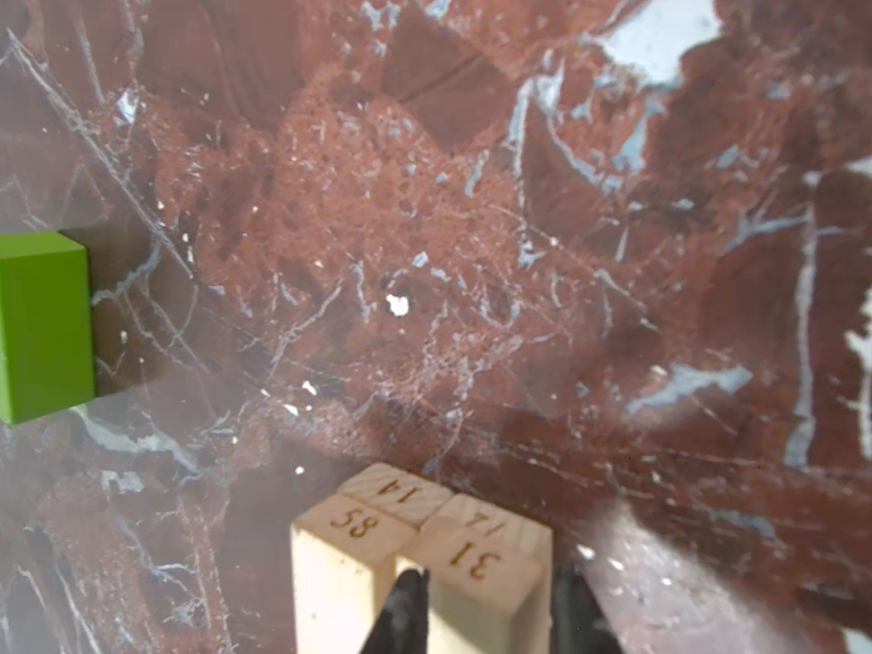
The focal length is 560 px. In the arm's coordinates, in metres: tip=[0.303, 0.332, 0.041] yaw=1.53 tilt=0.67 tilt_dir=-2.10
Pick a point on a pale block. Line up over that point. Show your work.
Pale block: at (400, 494)
Where the gripper would land: (486, 585)
Gap right in the image ≈ -0.035 m
Gap up in the image ≈ -0.002 m
Image right, in the arm's axes = (cos(yaw), sin(yaw)) = (cos(1.53), sin(1.53)) = (0.041, 0.999)
Image up, in the arm's axes = (-sin(yaw), cos(yaw)) = (-0.999, 0.041)
Move = gap right × image right + gap up × image up = -0.035 × (0.041, 0.999) + (-0.002) × (-0.999, 0.041) = (0.001, -0.035) m
Target = tip + move = (0.303, 0.332) + (0.001, -0.035) = (0.304, 0.297) m
Distance to move = √(0.001² + (-0.035)²) = 0.035 m
Lined up already (within 0.02 m)? 0.035 ≥ 0.02, so no
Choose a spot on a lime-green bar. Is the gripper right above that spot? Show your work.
Lime-green bar: at (25, 269)
Where the gripper would land: (486, 585)
Gap right in the image ≈ -0.197 m
Gap up in the image ≈ 0.034 m
Image right, in the arm's axes = (cos(yaw), sin(yaw)) = (cos(1.53), sin(1.53)) = (0.041, 0.999)
Image up, in the arm's axes = (-sin(yaw), cos(yaw)) = (-0.999, 0.041)
Move = gap right × image right + gap up × image up = -0.197 × (0.041, 0.999) + 0.034 × (-0.999, 0.041) = (-0.042, -0.195) m
Target = tip + move = (0.303, 0.332) + (-0.042, -0.195) = (0.261, 0.137) m
Distance to move = √((-0.042)² + (-0.195)²) = 0.199 m
Lined up (within 0.02 m)? 0.199 ≥ 0.02, so no
